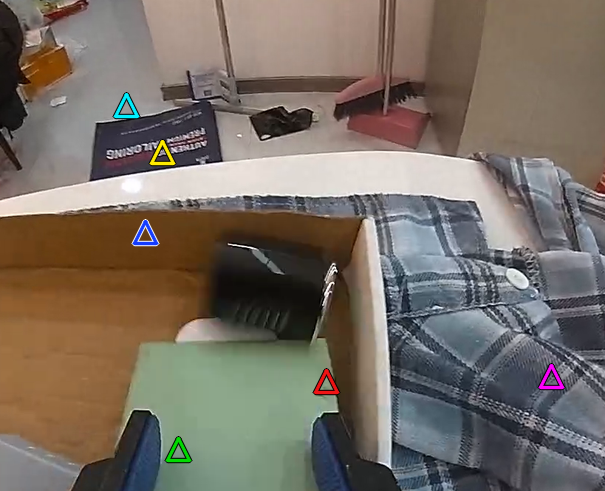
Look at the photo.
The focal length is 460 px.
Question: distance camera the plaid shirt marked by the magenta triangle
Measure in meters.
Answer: 0.149 meters

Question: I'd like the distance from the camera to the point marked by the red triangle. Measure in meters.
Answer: 0.146 meters

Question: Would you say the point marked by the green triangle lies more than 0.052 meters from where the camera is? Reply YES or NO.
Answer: YES

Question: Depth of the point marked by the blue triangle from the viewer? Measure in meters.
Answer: 0.180 meters

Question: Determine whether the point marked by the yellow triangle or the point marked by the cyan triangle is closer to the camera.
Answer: The point marked by the yellow triangle

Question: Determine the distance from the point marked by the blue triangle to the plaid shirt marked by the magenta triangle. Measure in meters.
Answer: 0.172 meters

